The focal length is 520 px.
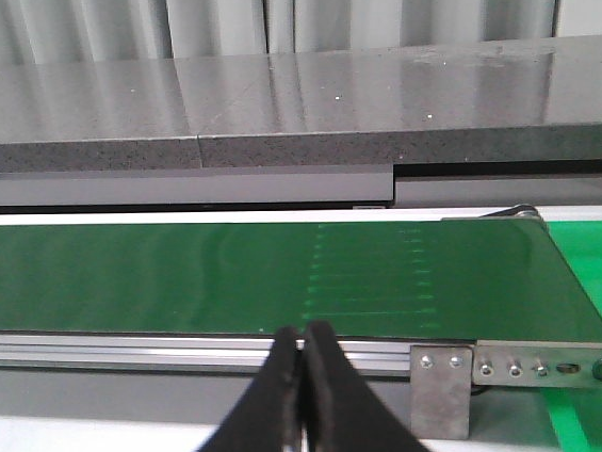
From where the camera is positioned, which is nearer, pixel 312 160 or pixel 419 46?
pixel 312 160

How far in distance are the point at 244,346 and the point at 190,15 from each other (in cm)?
108.4

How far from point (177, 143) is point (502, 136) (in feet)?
1.17

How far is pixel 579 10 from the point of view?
3.435 feet

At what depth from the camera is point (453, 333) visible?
29.9cm

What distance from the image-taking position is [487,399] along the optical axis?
0.35 metres

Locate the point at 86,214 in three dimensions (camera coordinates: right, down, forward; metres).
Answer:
(-0.271, -0.014, 0.666)

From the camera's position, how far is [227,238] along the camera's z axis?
421 mm

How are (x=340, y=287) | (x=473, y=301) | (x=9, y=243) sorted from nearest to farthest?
(x=473, y=301) → (x=340, y=287) → (x=9, y=243)

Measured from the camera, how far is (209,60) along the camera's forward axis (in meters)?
1.13

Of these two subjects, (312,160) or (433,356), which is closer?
(433,356)

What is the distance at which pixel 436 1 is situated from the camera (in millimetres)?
1138

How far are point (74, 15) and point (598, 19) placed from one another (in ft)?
3.83

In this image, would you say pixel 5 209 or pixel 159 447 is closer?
pixel 159 447

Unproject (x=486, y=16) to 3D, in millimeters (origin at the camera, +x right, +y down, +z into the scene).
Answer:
(397, -448, 1130)

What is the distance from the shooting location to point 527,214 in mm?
424

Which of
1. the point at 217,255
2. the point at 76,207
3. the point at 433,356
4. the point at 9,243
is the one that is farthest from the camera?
the point at 76,207

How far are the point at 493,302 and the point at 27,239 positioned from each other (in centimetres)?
37.3

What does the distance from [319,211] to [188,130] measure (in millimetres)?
184

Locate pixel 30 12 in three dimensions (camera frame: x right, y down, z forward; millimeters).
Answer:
(-638, -504, 1240)

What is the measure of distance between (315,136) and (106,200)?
281 millimetres

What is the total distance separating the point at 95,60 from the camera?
1.27 m

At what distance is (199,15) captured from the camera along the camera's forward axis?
4.005ft
